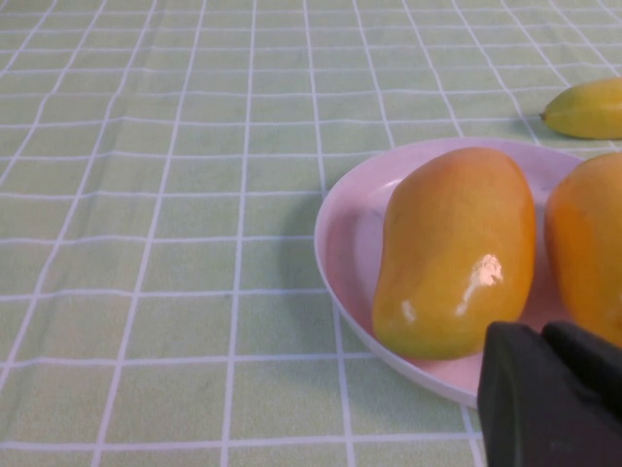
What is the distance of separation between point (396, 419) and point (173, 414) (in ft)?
0.301

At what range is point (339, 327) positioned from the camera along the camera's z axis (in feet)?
0.912

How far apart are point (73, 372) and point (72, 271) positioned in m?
0.065

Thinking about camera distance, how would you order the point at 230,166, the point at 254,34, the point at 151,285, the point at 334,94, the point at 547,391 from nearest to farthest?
the point at 547,391, the point at 151,285, the point at 230,166, the point at 334,94, the point at 254,34

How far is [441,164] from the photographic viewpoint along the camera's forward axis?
272 millimetres

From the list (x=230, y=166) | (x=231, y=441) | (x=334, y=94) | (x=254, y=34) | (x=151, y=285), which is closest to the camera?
(x=231, y=441)

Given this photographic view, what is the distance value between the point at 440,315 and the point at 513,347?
0.128 meters

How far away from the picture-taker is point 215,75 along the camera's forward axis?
47.1 centimetres

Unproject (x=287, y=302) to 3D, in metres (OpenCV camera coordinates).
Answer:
(-0.010, 0.030, 0.290)

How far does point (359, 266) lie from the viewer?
11.96 inches

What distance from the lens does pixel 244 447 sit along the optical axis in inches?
9.18

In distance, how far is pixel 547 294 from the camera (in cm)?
28.8

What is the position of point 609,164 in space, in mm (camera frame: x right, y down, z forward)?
(142, -36, 278)

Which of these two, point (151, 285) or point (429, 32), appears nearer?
point (151, 285)

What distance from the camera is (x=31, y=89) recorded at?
0.453 meters

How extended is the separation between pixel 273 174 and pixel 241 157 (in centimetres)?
2.9

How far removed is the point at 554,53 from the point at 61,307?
435 millimetres

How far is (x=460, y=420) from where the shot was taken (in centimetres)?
24.2

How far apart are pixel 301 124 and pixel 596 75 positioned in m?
0.244

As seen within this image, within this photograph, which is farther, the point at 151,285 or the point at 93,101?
the point at 93,101

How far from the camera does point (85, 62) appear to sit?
19.17 inches

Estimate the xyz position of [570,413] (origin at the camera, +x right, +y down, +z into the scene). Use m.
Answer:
(0.034, 0.022, 0.077)

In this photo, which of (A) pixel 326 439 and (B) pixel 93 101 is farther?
(B) pixel 93 101
